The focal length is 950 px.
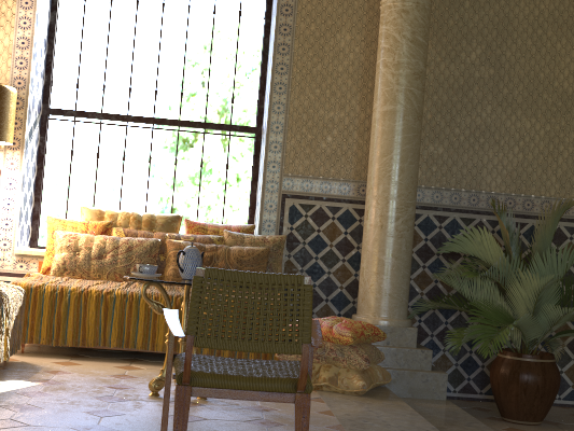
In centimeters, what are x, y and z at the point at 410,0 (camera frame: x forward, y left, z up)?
(1067, -139, 240)

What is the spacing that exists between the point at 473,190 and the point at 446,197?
13.6 inches

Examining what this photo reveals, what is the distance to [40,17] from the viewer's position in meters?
11.5

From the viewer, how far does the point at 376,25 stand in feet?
37.9

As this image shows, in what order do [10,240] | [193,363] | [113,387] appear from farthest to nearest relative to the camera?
[10,240] > [113,387] > [193,363]

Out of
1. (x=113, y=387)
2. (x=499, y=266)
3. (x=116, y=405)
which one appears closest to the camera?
(x=116, y=405)

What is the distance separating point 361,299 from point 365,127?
2.16m

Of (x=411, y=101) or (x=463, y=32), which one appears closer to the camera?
(x=411, y=101)

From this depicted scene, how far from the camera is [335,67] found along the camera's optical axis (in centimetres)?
1152

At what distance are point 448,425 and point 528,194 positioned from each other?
395cm

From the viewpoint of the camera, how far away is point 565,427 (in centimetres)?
1023

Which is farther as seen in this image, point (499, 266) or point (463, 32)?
point (463, 32)

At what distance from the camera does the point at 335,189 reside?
37.7 feet

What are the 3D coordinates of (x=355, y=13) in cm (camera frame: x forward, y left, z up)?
(1154, -84, 244)

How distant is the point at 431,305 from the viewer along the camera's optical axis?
423 inches

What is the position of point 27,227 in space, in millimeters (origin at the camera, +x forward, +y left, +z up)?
(11791, 3204, -153)

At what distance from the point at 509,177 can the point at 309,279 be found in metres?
7.23

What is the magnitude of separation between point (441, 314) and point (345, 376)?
116 inches

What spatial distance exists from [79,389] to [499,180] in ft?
19.7

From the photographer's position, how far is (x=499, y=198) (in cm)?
1166

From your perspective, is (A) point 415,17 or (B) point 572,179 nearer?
(A) point 415,17

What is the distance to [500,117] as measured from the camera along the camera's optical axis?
38.4ft

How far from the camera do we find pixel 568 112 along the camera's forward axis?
11768mm
